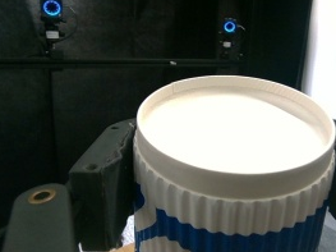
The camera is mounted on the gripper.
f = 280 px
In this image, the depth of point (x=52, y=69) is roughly 3.7 feet.
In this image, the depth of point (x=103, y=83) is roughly 4.3 feet.
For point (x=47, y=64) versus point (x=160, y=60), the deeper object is point (x=160, y=60).
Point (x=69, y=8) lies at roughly 3.8 feet from the camera.
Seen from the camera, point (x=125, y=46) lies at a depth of 4.3 feet.
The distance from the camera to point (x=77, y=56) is 4.0 feet.
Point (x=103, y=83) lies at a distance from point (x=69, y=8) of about 1.1 feet.
